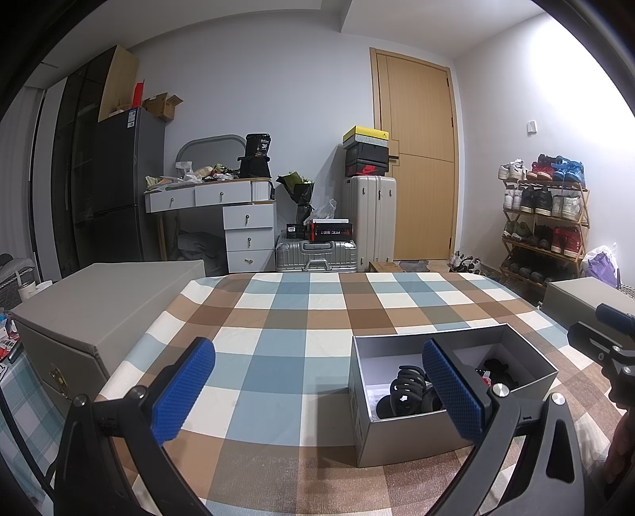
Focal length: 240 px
Can you tell how far the spot at pixel (201,464) is from the camera?
1. 0.130m 2. 0.239m
=> 1
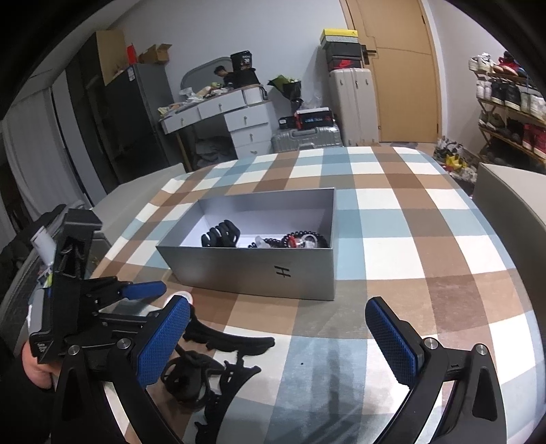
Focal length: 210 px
Can you tell how far the spot at pixel (245,77) is from the camera?
1. 0.593m 2. 0.276m 3. 1.274m
=> 3
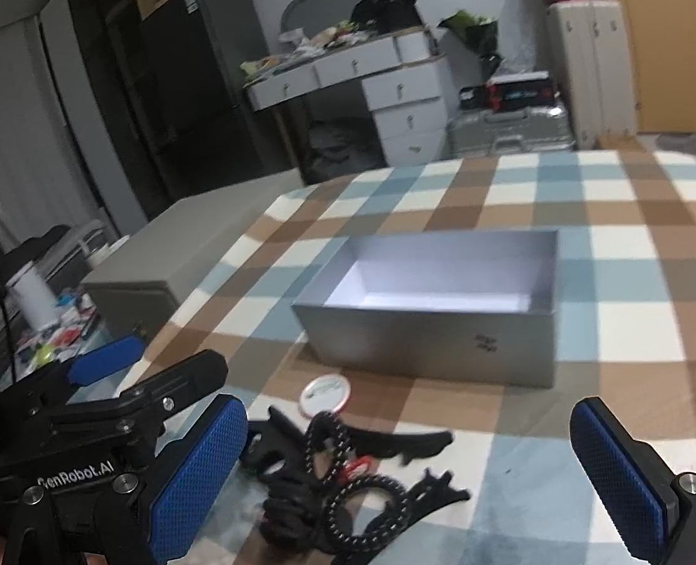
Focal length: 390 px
Can you tell how far the spot at pixel (77,280) is from the camera?
1. 0.303m 2. 0.645m 3. 2.923m 4. 1.373m
=> 4
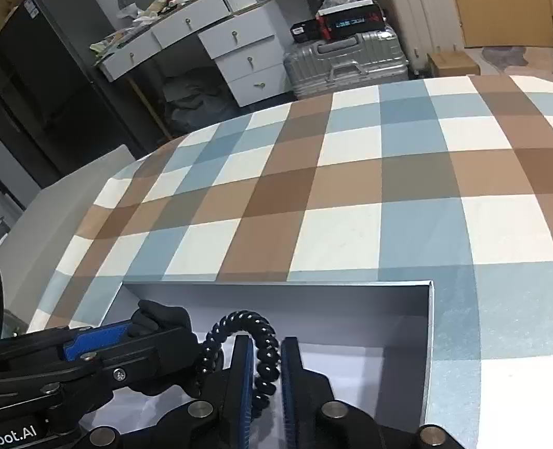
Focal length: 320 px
Can you tell how far the spot at pixel (181,243) is from the camera?
1. 0.148m 2. 0.309m
=> 2
